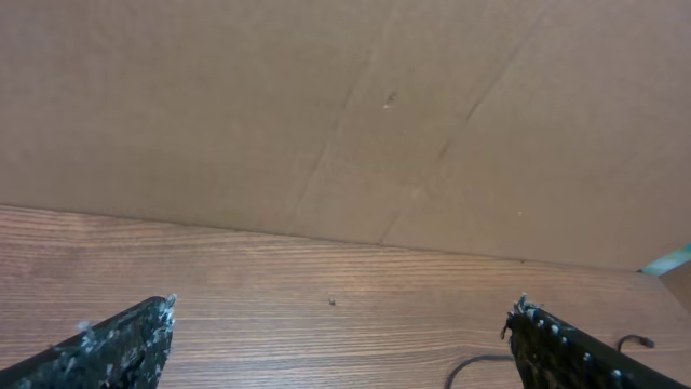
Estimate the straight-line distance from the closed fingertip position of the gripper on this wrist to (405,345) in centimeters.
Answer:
37.7

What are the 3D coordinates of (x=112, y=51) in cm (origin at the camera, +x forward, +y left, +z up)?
(28.5, 19.2, 11.8)

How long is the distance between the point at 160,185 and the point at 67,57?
14.7 cm

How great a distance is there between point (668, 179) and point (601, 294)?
25.3 cm

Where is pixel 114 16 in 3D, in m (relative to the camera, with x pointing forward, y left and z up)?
(0.268, 0.179, 0.138)

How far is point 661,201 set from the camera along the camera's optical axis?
1.912 ft

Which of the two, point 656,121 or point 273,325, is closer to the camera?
point 273,325

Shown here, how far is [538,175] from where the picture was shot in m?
0.486

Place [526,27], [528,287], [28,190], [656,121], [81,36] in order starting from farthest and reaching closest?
[528,287] → [656,121] → [28,190] → [526,27] → [81,36]

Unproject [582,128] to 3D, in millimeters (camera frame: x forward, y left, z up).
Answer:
(432, -294, 84)

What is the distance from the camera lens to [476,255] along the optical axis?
60.8 centimetres

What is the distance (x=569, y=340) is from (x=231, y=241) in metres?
0.419

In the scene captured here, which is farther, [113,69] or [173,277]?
[173,277]

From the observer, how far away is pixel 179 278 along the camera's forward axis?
1.263 ft

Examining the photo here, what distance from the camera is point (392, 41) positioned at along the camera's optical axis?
1.039ft

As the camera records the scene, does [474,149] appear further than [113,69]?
Yes

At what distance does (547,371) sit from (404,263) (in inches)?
17.86

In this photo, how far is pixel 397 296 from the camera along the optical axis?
0.483 metres

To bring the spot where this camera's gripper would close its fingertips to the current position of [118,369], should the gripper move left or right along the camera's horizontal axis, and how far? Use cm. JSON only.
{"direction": "left", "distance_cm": 4.6}

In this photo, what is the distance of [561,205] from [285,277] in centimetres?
43.7

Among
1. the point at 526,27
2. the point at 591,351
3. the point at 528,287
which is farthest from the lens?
the point at 528,287

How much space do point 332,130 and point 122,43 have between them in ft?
0.652

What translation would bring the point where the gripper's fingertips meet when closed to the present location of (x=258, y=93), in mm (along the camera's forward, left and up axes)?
(237, 82, 130)

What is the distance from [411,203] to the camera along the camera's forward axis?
0.483 metres

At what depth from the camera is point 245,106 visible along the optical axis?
340mm

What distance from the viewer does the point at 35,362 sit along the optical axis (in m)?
0.060

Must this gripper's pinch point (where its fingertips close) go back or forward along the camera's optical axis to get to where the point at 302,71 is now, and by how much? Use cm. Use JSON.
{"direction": "forward", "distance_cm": 22.9}
